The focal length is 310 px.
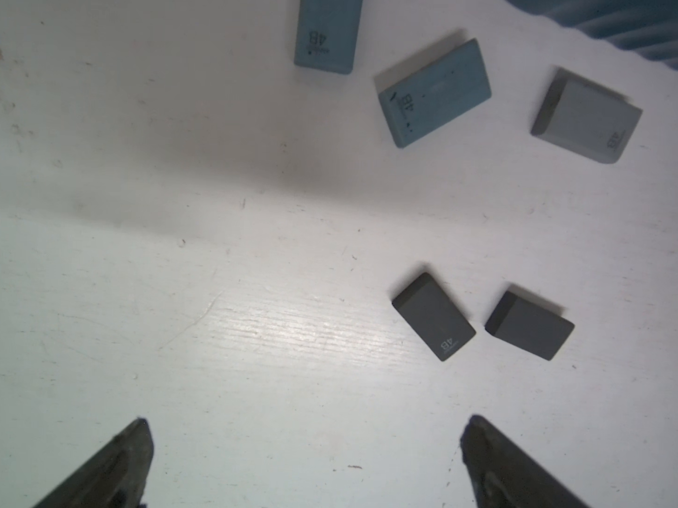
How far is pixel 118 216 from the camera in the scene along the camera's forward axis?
13.8cm

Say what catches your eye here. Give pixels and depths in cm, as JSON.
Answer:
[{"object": "light grey eraser", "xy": [586, 115], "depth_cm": 15.9}]

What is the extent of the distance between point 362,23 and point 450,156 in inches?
2.73

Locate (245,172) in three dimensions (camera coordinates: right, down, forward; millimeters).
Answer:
(-45, -36, 144)

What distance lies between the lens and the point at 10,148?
0.401 ft

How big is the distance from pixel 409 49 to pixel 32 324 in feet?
0.722

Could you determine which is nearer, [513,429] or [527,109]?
[527,109]

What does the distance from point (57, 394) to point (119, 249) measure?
0.088 metres

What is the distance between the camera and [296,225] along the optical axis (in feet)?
0.511

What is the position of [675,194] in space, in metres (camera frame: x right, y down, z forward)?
(0.184, -0.031, 0.192)

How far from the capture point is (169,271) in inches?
5.89

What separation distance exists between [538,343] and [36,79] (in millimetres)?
276

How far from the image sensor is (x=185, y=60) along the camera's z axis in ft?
0.418

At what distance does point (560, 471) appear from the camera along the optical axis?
0.242m

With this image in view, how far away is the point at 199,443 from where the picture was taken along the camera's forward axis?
180 millimetres

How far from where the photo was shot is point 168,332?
0.158 m

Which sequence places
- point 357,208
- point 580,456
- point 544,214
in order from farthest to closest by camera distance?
point 580,456, point 544,214, point 357,208

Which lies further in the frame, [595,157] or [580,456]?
[580,456]
